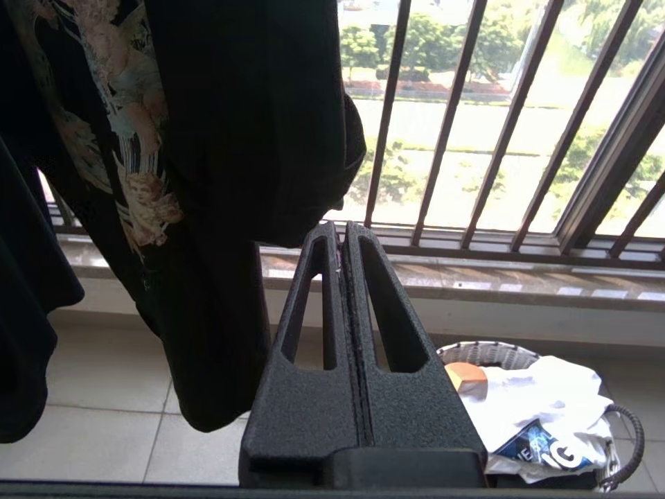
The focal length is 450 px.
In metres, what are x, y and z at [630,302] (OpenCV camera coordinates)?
(0.746, 0.134, 1.186)

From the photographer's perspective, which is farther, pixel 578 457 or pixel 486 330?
pixel 486 330

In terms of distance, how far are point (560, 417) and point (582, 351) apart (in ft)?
2.014

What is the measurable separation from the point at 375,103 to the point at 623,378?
3.513 ft

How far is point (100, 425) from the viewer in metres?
1.142

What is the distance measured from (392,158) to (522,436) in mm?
643

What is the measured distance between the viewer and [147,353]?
1.304 m

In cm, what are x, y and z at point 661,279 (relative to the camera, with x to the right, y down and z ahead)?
(86.4, 8.0, 124.6)

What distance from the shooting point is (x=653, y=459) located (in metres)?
1.173

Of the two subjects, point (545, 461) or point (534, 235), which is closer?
point (545, 461)

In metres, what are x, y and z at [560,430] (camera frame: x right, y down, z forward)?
(0.404, 0.325, 0.829)

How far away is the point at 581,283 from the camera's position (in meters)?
1.212

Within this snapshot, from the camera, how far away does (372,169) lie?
3.569ft

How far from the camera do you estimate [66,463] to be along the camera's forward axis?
1.064 meters

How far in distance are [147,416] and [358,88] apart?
3.227 feet

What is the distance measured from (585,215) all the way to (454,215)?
312 mm

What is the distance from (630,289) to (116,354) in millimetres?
1423

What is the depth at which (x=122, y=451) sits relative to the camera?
3.600 feet

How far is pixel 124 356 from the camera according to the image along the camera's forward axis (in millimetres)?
1291

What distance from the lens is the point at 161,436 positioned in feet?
3.730

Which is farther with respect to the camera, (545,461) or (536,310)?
(536,310)
